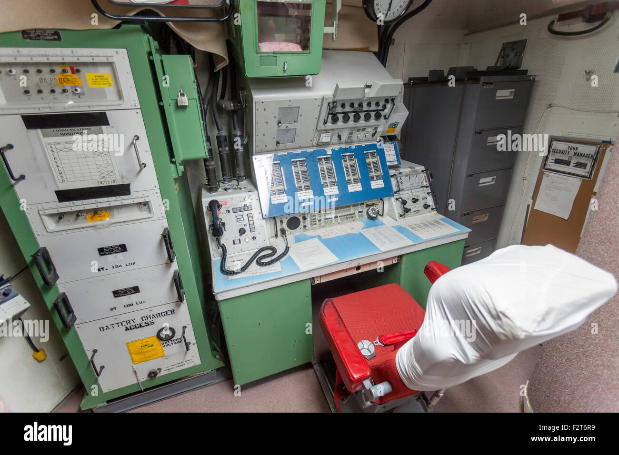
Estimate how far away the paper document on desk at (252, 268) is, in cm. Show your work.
Endpoints: (224, 276), (281, 267)
Real size ≈ 36.8 cm
Size in the image = √((281 - 224)² + (276 - 267)²) = 58 px
Focal length ≈ 280 px
Distance from the camera = focal length × real size / size in the image = 280 × 36.8 / 58 = 177.7 cm
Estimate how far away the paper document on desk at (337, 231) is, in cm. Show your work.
Endpoints: (316, 233), (363, 225)
Real size ≈ 38.7 cm
Size in the image = √((363 - 316)² + (233 - 225)²) = 48 px
Distance from the camera = focal length × real size / size in the image = 280 × 38.7 / 48 = 225.8 cm
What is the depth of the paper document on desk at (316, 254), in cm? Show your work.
Endpoints: (289, 249), (338, 260)
Real size ≈ 34.3 cm
Size in the image = √((338 - 289)² + (260 - 249)²) = 50 px
Distance from the camera = focal length × real size / size in the image = 280 × 34.3 / 50 = 192.1 cm
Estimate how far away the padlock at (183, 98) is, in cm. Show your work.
Endpoints: (180, 88), (182, 107)
Real size ≈ 10.6 cm
Size in the image = √((182 - 180)² + (107 - 88)²) = 19 px
Distance from the camera = focal length × real size / size in the image = 280 × 10.6 / 19 = 156.2 cm
